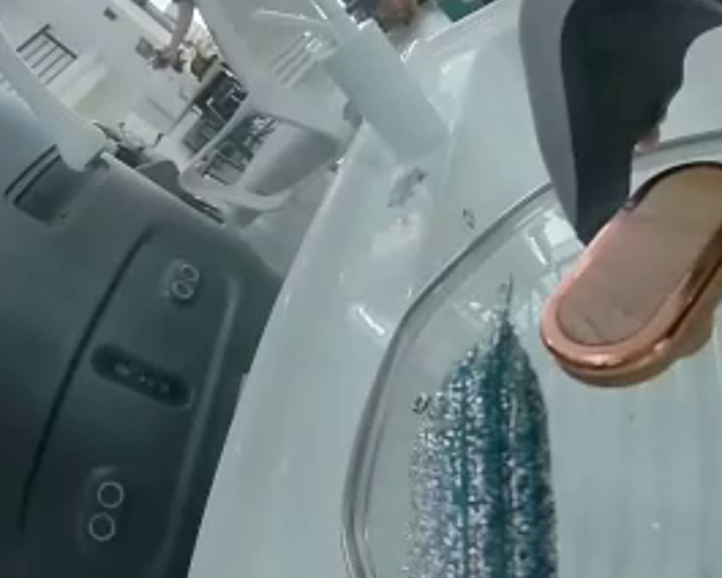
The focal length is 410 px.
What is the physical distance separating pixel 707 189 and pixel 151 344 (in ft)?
1.377

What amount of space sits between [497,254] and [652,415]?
13.6 cm

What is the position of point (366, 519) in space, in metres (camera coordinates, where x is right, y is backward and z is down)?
(-0.001, -0.178, 0.110)

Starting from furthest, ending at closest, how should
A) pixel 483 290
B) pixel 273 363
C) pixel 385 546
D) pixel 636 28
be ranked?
pixel 273 363, pixel 483 290, pixel 385 546, pixel 636 28

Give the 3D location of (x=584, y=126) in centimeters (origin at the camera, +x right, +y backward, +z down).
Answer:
(7.5, -13.1, -6.1)

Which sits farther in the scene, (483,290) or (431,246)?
(431,246)

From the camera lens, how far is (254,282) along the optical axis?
0.524 meters

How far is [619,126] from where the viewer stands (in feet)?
0.445

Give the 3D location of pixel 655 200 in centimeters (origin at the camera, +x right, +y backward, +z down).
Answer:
(7.6, -9.2, -2.7)

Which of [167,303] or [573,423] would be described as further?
[167,303]

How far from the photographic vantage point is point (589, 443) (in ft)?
0.512

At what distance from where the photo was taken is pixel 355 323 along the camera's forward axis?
0.285 metres

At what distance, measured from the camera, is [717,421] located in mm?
118

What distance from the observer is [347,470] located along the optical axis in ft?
0.635

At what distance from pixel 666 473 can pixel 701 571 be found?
0.042 m

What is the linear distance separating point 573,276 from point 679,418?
10.3 cm

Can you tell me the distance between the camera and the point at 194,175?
3.470 feet

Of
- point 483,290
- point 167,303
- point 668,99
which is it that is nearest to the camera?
point 668,99

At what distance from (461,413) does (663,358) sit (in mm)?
45

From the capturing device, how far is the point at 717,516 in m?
0.096

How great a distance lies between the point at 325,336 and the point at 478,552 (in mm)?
243

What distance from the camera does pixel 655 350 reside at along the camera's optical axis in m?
0.068

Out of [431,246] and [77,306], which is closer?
[431,246]
